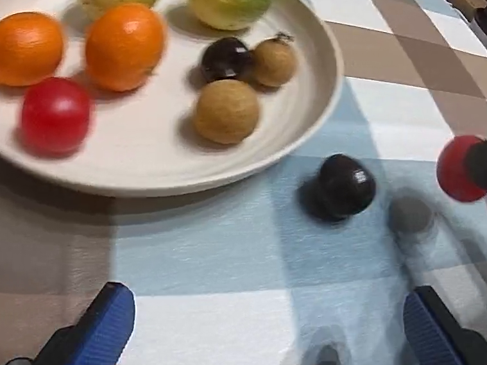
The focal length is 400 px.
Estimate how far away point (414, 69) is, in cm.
26.9
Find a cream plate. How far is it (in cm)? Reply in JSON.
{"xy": [142, 147], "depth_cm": 16.5}
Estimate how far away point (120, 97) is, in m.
0.18
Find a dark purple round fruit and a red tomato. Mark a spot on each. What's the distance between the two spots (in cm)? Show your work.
Dark purple round fruit: pixel (228, 58), depth ≈ 18.2 cm
Red tomato: pixel (56, 107), depth ≈ 13.3 cm
Difference in the image plane ≈ 6.8 cm
Depth difference = 18.2 - 13.3 = 4.9 cm
Distance = √(difference in the image plane² + depth difference²) = √(6.8² + 4.9²) = 8.4 cm
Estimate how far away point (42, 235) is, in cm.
13.4
